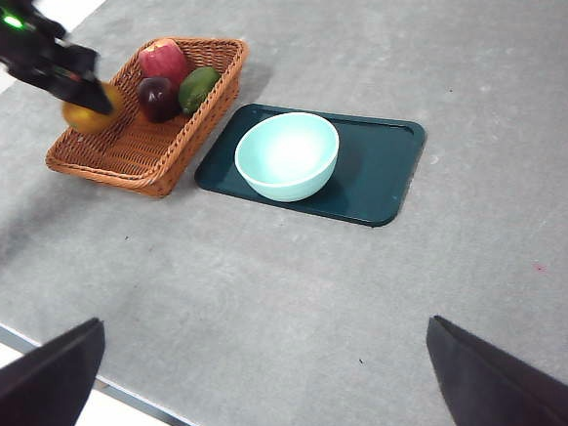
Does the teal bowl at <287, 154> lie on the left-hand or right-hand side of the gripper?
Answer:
right
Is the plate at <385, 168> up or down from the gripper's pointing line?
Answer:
down
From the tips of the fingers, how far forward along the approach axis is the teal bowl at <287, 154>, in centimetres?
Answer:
44.3 cm
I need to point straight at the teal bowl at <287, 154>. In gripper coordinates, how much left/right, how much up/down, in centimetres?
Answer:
right: 2.8 cm, down: 4.5 cm
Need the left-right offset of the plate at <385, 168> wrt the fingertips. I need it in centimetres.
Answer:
right: 14.2 cm
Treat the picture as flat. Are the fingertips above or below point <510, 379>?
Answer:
above
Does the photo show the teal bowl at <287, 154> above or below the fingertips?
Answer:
above
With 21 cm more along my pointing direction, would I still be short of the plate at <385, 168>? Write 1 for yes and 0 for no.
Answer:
1
